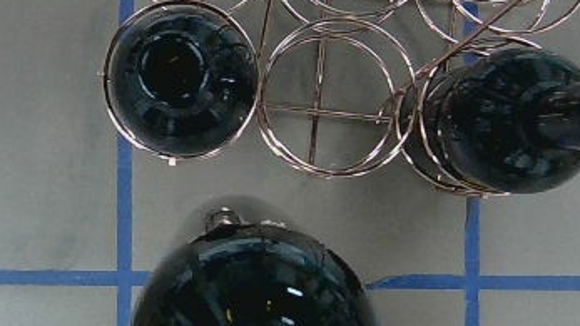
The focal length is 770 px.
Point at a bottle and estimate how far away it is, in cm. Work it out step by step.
Position in the image: (510, 122)
Edges: (518, 193), (551, 53)
Span in pixels = √((551 - 518)² + (193 - 53)²) = 144 px
True span ≈ 6.8 cm
Depth = focal length × true span / span in pixels = 770 × 6.8 / 144 = 36.4 cm
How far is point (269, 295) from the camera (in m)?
0.209
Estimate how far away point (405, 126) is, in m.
0.466
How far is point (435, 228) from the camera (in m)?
0.528
